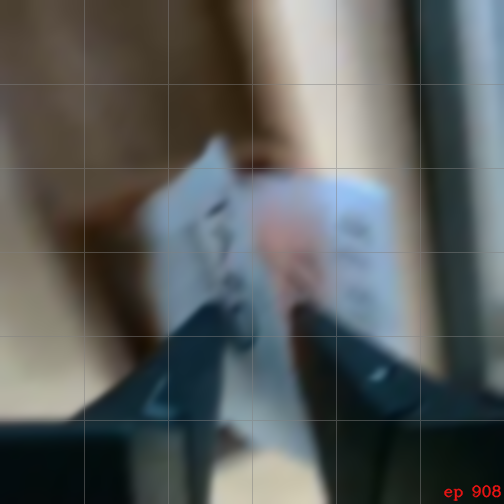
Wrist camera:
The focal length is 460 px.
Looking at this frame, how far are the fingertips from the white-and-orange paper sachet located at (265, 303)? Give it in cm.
0.8cm
